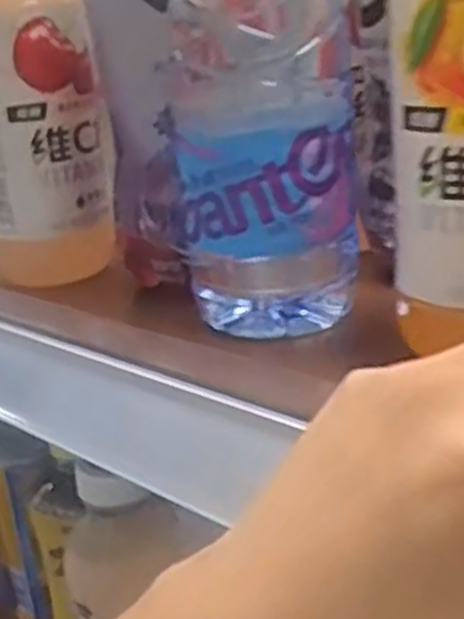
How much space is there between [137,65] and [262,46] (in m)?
0.07

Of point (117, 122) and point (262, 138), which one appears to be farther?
point (117, 122)

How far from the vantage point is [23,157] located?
1.299 feet

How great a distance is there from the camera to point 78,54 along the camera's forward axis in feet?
1.30

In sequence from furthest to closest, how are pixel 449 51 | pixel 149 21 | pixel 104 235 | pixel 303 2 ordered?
pixel 104 235
pixel 149 21
pixel 303 2
pixel 449 51

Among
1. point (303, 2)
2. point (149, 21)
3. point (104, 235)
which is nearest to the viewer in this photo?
point (303, 2)

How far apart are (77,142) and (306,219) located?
0.485 feet

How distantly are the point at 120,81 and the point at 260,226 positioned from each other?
10.7 centimetres

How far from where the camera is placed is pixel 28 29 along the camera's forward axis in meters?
0.38

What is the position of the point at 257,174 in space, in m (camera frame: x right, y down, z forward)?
(0.009, -0.050, 0.312)

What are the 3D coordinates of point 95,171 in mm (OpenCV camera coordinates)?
(-70, -70, 424)

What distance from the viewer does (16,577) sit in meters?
0.57

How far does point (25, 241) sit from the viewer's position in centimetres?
40.9

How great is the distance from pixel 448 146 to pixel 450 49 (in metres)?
0.03

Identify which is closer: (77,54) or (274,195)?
(274,195)

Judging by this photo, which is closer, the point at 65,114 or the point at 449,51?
the point at 449,51

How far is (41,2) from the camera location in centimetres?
38.8

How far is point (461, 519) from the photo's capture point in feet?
0.57

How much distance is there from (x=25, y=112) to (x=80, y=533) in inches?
9.03

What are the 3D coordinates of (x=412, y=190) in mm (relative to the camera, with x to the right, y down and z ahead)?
(59, -39, 278)

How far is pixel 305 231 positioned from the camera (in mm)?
317

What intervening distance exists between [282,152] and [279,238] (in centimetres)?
3.2

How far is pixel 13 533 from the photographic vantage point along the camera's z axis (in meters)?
0.56
